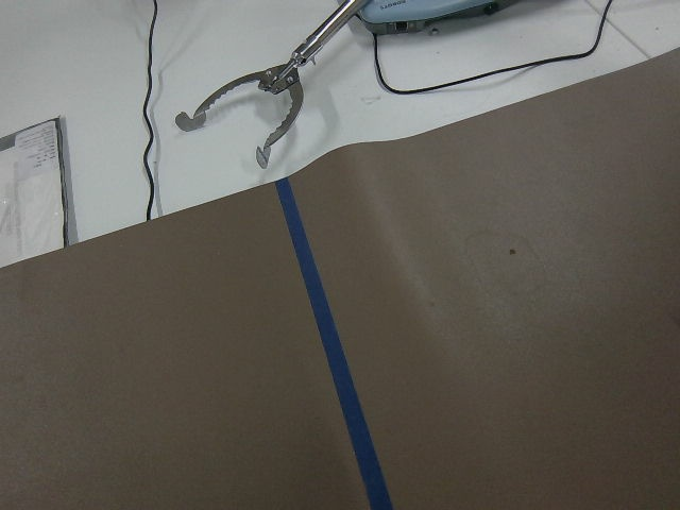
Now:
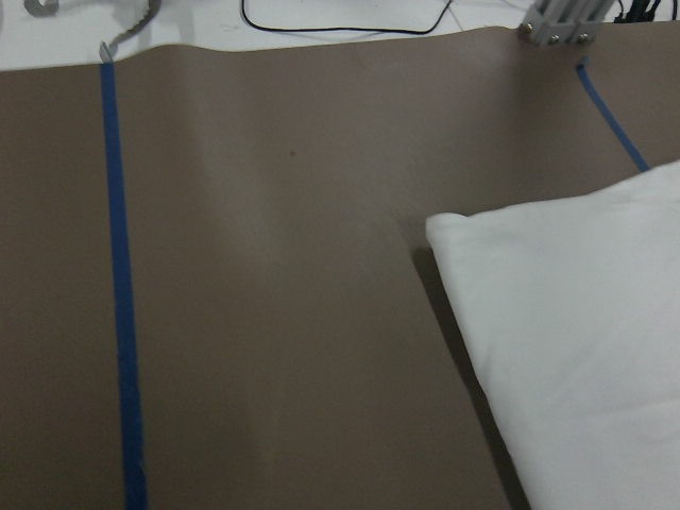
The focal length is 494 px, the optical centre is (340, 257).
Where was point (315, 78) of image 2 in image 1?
[507, 150]
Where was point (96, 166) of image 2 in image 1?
[298, 303]
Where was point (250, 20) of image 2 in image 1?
[390, 86]
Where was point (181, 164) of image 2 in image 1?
[386, 286]
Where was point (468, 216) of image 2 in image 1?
out of view
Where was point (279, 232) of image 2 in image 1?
[524, 357]
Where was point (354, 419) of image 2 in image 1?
out of view
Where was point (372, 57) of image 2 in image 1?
[567, 111]
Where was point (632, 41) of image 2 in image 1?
out of view
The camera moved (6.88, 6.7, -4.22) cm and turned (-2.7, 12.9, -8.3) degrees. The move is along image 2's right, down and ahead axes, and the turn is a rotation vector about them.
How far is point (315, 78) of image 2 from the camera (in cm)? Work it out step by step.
In image 1: (507, 150)
Lens distortion: small
Without the rotation = (507, 150) rotated by (2.7, -12.9, 8.3) degrees = (406, 148)
Parallax in x = 406 - 315 = 91 px
Pixels from centre = 406 - 340 = 66 px
Depth = (focal length · move right - pixels from centre · move ahead) / parallax = (494 · 6.88 - 66 · (-4.22)) / 91 = (3398.72 - (-278.52)) / 91 = 3677.24 / 91 = 40.4 cm
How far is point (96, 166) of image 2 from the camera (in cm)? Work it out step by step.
In image 1: (298, 303)
Lens distortion: small
Without the rotation = (298, 303) rotated by (2.7, -12.9, 8.3) degrees = (178, 266)
Parallax in y = 266 - 166 = 100 px
Pixels from centre = 266 - 257 = 9 px
Depth = (focal length · move down - pixels from centre · move ahead) / parallax = (494 · 6.7 - 9 · (-4.22)) / 100 = (3309.8 - (-37.98)) / 100 = 3347.78 / 100 = 33.5 cm
